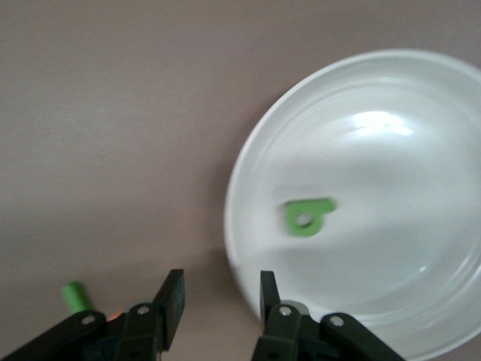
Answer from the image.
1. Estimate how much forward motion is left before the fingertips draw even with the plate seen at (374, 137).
0.035 metres
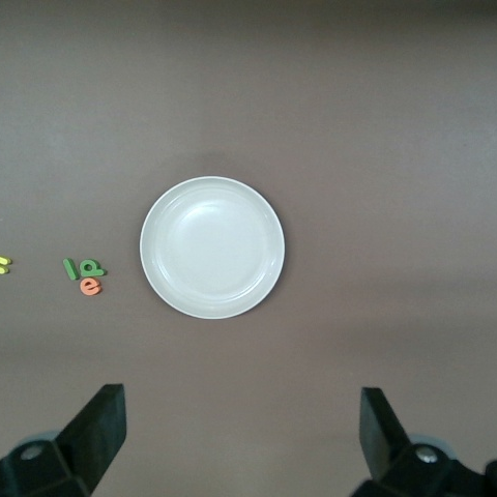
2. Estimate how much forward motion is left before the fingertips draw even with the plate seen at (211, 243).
0.415 metres
